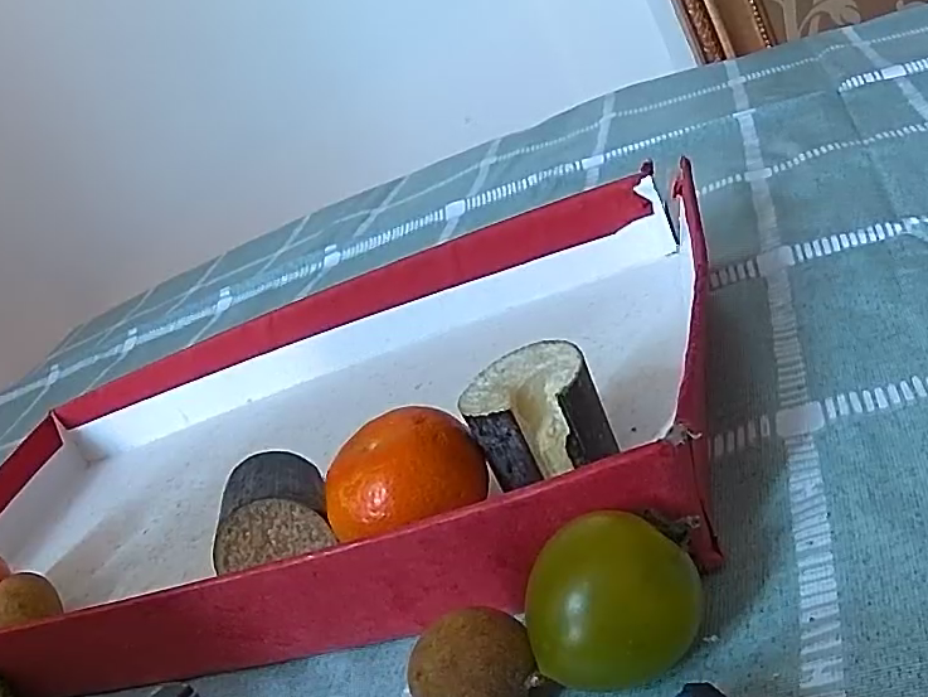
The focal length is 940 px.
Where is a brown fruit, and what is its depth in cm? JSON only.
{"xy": [472, 673], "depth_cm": 18.1}
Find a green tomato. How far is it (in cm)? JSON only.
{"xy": [612, 600], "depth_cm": 16.8}
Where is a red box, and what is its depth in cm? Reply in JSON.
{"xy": [102, 497], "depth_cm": 40.8}
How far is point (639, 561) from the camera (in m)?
0.170
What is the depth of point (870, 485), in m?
0.195
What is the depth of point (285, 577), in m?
0.220
